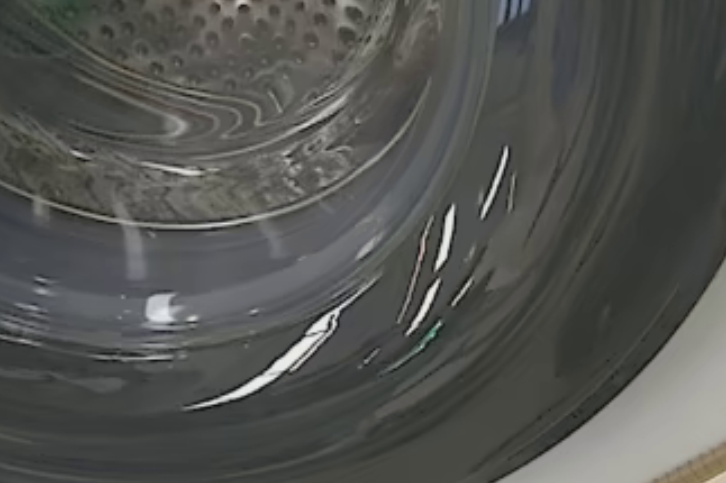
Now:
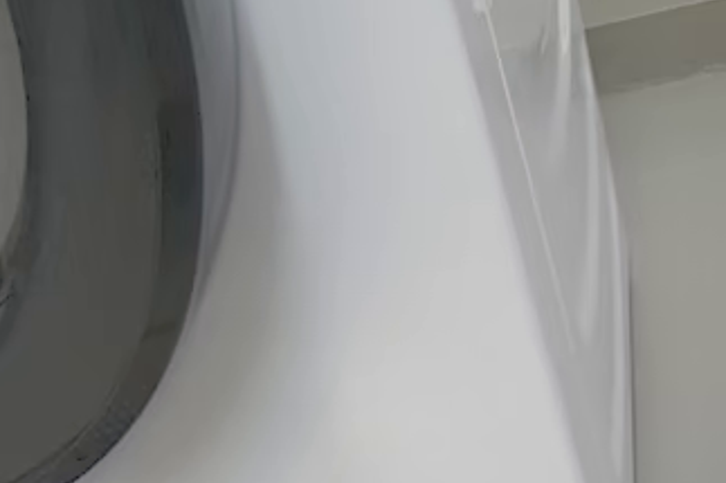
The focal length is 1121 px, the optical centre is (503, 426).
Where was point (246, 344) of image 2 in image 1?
out of view
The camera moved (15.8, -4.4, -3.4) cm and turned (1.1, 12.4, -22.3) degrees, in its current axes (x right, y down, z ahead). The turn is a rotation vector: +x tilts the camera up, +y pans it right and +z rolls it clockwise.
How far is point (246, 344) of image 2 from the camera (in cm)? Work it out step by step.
Match in image 1: out of view, so can't triangulate
Depth ≈ 46.4 cm
